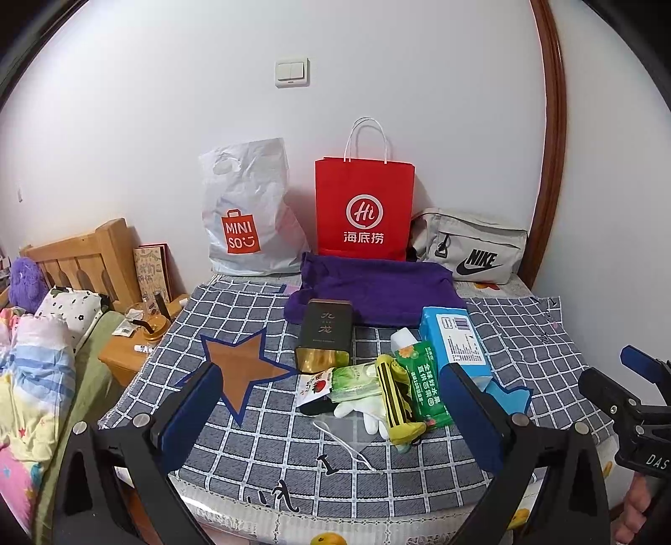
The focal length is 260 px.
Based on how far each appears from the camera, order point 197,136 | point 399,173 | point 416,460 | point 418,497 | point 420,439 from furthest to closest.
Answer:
point 197,136 → point 399,173 → point 420,439 → point 416,460 → point 418,497

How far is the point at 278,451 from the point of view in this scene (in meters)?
0.275

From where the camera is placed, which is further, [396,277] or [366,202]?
[396,277]

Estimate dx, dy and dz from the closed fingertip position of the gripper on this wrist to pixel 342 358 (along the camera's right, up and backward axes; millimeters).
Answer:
(15, -61, -229)

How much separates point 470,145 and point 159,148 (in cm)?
94.2

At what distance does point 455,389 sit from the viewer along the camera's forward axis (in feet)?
0.295

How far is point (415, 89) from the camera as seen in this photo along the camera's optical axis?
1.626 feet

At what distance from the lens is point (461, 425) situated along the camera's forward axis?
0.081m

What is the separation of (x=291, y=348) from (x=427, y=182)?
56.6cm

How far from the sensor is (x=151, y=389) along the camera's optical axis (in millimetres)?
321

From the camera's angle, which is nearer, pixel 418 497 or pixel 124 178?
pixel 418 497

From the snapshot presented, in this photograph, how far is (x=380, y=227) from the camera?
0.596 metres

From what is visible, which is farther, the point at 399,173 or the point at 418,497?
the point at 399,173

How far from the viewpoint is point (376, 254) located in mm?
633

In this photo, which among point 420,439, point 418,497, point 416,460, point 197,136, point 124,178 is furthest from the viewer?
point 124,178

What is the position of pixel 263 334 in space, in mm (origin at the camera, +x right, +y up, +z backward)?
(-126, -80, -459)

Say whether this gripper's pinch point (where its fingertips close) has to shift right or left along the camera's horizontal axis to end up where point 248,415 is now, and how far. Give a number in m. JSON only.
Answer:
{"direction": "left", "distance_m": 0.115}

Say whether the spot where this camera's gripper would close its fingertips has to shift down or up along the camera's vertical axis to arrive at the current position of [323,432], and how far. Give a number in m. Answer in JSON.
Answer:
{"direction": "down", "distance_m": 0.149}

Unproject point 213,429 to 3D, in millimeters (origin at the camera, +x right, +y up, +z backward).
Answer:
(-161, -189, -289)

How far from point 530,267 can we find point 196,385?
981mm

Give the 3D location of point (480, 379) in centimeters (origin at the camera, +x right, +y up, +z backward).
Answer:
(21.6, -12.8, -31.3)

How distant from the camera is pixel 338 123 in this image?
0.567 m

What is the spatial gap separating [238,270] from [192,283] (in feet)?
1.235

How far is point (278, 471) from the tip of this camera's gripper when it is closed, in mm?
228

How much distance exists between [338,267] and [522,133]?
2.368 feet

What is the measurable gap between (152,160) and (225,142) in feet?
0.944

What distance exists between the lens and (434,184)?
0.640 m
